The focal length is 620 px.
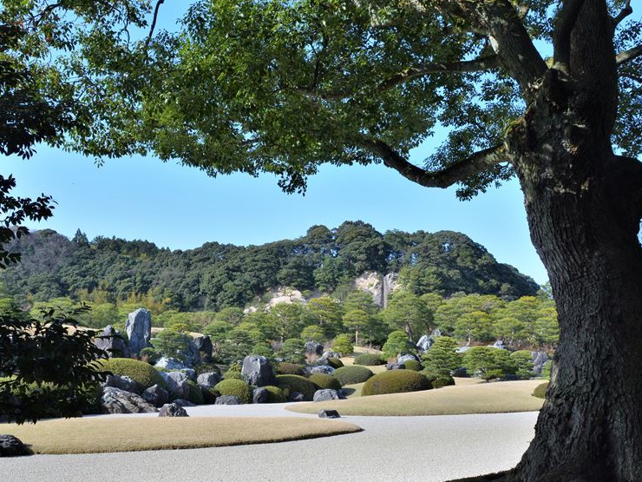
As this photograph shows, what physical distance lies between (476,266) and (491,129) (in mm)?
43929

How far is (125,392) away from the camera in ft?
51.8

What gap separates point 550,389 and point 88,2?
728cm

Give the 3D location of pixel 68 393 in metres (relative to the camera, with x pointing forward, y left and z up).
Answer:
(3.83, 1.59, -0.96)

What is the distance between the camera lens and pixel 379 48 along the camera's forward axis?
680cm

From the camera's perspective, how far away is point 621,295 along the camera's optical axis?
5.66m

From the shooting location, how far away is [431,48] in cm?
694

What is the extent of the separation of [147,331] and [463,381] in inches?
583

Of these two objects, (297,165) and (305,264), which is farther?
(305,264)

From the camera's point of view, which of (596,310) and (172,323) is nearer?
(596,310)

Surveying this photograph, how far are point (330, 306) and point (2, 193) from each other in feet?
113

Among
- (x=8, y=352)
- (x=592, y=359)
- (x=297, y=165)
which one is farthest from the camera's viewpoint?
(x=297, y=165)

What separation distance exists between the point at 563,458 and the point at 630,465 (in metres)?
0.51

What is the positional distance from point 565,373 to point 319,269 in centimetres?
4959

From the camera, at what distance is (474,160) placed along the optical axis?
6.86 m

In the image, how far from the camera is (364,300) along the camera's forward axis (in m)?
41.1

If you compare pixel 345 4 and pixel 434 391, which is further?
pixel 434 391

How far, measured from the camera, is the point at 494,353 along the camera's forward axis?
84.7 ft

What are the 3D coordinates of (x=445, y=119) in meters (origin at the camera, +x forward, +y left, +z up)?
(9.56, -1.88, 1.84)

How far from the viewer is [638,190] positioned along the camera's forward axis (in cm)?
610

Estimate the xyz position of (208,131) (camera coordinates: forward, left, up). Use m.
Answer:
(7.66, 1.40, 1.36)

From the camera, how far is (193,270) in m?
50.7

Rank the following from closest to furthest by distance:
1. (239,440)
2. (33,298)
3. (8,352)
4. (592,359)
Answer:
(8,352) → (592,359) → (239,440) → (33,298)
